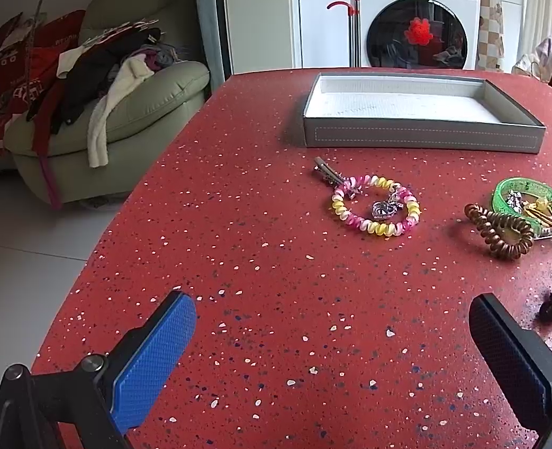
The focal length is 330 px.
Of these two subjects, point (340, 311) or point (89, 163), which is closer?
point (340, 311)

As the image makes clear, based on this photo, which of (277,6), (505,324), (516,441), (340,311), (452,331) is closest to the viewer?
(505,324)

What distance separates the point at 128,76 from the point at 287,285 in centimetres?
117.6

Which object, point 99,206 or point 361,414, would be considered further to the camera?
point 99,206

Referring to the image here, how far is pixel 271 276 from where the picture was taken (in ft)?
0.714

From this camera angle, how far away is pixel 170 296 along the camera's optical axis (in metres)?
0.109

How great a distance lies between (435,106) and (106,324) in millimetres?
482

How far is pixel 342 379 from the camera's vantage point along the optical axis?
0.152m

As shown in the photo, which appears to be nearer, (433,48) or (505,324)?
(505,324)

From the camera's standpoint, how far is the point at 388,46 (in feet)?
4.162

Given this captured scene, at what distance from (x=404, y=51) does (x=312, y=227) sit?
4.596 feet

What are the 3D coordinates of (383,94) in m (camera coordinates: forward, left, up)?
(0.471, -0.168, 0.208)

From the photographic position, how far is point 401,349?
15.8 centimetres

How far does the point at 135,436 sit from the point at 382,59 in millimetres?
1572

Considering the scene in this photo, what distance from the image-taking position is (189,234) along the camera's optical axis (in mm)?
267

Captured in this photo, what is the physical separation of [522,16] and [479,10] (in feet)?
1.248

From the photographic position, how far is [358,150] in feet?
1.108

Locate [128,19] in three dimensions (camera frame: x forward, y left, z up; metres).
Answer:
(1.320, 0.816, 1.015)

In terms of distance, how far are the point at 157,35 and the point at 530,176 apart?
146.6cm

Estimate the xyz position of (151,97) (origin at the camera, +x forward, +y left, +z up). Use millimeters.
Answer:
(991, 435, 413)

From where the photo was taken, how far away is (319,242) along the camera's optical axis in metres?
0.236

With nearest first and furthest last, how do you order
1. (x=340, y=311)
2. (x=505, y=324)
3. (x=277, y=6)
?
1. (x=505, y=324)
2. (x=340, y=311)
3. (x=277, y=6)

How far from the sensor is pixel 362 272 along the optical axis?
8.17 inches
